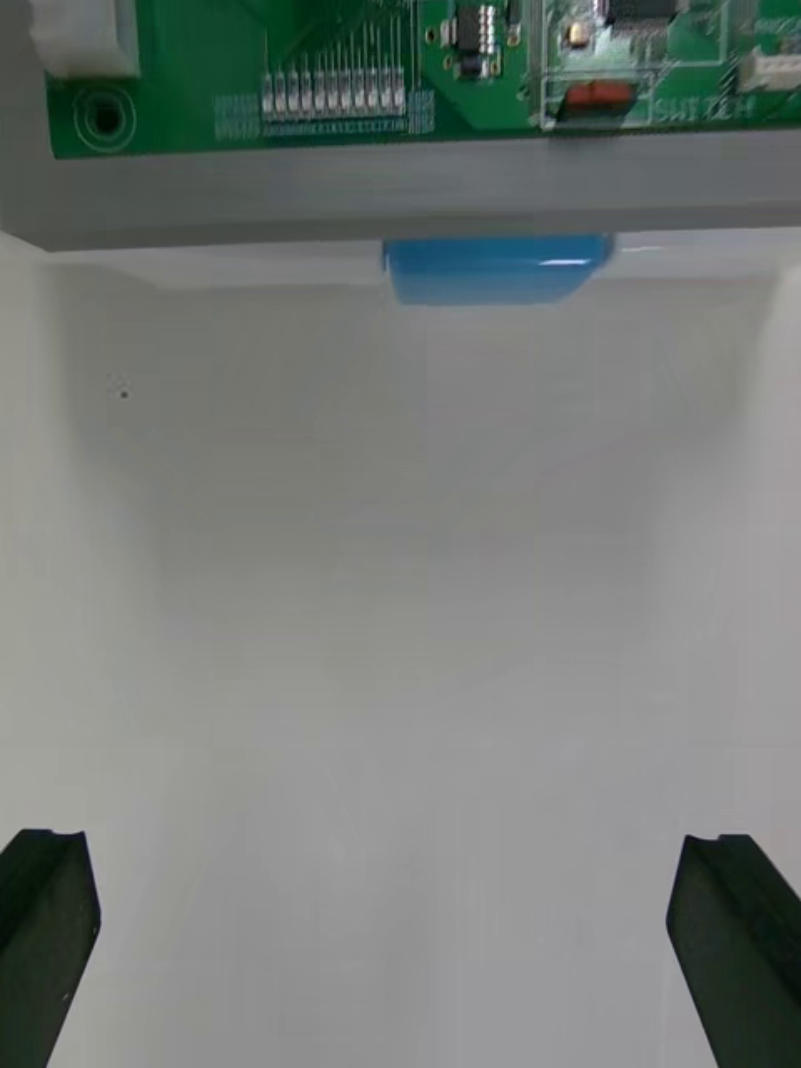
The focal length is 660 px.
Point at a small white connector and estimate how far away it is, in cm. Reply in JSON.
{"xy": [65, 39], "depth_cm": 9.6}
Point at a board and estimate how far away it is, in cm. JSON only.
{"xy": [199, 75], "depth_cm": 10.0}
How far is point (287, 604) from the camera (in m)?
0.27
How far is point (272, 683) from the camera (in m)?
0.28
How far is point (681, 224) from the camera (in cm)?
10.6
